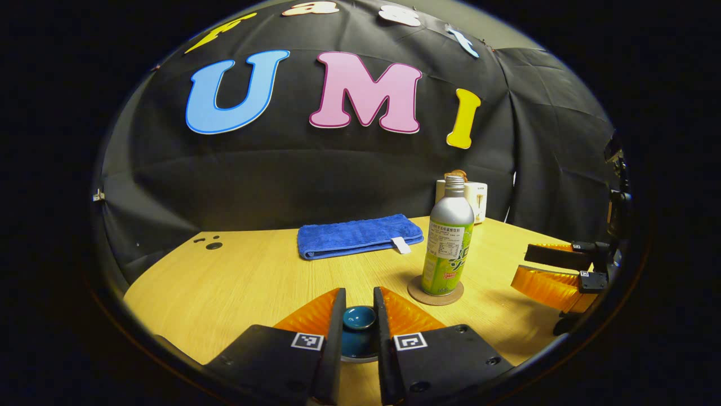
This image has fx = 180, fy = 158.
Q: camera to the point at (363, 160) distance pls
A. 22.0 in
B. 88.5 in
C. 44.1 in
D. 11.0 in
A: A
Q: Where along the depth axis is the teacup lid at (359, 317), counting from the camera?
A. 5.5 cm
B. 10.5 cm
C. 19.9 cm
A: B
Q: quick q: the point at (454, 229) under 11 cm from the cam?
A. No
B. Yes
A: A
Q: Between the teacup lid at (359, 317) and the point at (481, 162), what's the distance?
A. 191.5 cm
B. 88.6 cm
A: B
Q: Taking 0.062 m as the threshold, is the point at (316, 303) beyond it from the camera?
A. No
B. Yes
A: B
